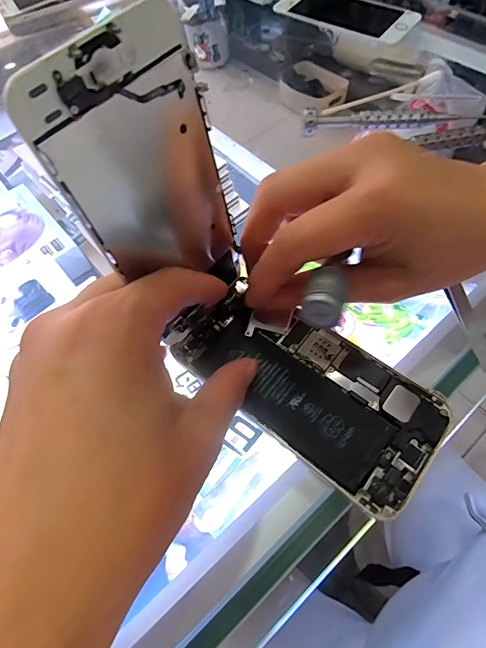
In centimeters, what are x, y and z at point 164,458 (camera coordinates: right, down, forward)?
(-2.2, 3.8, 10.7)

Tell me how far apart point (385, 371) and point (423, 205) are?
7.5 centimetres

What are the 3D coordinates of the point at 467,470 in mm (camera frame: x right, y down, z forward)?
(339, 222, 570)

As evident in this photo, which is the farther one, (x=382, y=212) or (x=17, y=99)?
(x=382, y=212)

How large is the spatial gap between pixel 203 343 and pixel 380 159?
0.113 m

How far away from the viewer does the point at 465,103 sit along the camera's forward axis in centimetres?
27.8

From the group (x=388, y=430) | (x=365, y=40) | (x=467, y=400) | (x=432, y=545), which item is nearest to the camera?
(x=388, y=430)

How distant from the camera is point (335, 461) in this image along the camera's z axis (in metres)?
0.157

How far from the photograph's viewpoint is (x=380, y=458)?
15.6 centimetres

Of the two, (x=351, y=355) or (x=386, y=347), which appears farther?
(x=386, y=347)

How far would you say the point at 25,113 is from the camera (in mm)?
92

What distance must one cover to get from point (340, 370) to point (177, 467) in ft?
0.311

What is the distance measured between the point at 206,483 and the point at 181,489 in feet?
0.548

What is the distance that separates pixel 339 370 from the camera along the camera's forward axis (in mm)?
176

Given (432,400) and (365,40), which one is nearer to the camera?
(432,400)

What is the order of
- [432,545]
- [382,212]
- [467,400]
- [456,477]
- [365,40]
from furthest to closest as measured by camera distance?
[467,400], [456,477], [432,545], [365,40], [382,212]

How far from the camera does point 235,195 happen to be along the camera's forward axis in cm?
57.9

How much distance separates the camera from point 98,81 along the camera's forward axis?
0.328 feet

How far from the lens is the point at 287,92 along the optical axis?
5.533 ft

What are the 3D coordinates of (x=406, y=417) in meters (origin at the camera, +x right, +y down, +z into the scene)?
(0.071, 0.041, 0.163)

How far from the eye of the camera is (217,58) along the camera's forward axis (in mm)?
1879

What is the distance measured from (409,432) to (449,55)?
335 mm

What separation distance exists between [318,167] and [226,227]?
49 mm
